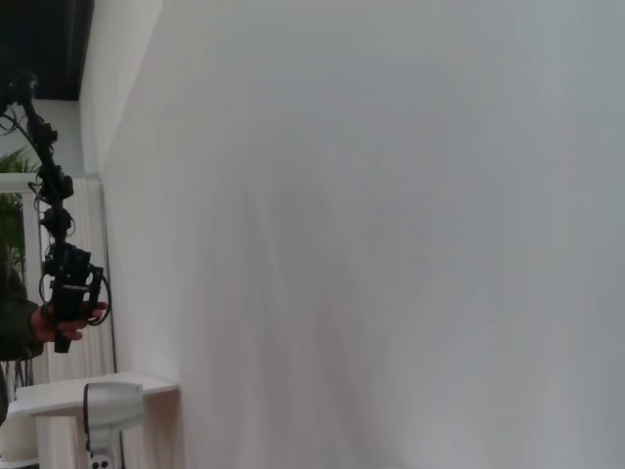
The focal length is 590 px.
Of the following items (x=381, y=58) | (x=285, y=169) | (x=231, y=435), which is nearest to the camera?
(x=381, y=58)

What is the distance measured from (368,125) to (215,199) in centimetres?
54.3

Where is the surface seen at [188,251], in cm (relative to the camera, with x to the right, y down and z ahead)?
(-29.2, 3.5, 132.7)

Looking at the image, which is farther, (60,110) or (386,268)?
(60,110)

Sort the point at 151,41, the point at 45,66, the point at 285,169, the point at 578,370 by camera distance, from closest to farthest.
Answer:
the point at 578,370
the point at 285,169
the point at 151,41
the point at 45,66

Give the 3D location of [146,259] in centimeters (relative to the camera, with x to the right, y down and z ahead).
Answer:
(-49.0, 6.7, 169.0)

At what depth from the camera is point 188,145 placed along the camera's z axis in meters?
1.285

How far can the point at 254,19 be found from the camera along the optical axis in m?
0.948

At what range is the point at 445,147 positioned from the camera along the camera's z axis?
56.9 cm

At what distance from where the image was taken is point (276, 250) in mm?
916

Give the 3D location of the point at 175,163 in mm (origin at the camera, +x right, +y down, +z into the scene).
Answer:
(-336, -169, 1386)

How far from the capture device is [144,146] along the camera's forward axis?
1.646 meters

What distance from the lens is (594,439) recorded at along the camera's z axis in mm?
446

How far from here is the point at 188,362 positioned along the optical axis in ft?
4.492

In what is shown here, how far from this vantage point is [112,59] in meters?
1.982

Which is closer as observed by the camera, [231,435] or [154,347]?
[231,435]

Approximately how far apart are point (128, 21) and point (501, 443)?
161.9 centimetres

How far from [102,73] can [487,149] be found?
1.971 m

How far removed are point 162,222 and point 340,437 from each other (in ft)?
2.970

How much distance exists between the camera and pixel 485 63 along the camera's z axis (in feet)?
1.709

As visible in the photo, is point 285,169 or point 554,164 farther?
point 285,169

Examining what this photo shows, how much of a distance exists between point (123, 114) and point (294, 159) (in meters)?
1.203

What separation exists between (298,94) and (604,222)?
1.635 feet
